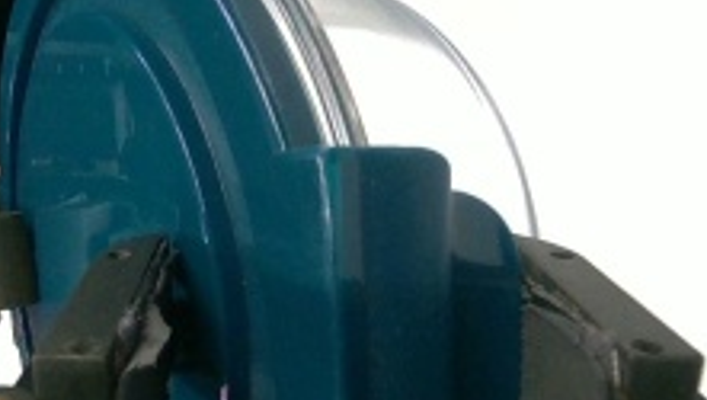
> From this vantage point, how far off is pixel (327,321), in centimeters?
8 centimeters or so.
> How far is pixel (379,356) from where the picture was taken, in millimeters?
I'd estimate 76 millimeters.
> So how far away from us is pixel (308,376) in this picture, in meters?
I'd say 0.08 meters.
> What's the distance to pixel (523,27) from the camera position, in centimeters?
The depth is 22 centimeters.
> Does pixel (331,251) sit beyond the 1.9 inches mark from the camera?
yes
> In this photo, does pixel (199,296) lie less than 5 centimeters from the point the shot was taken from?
no
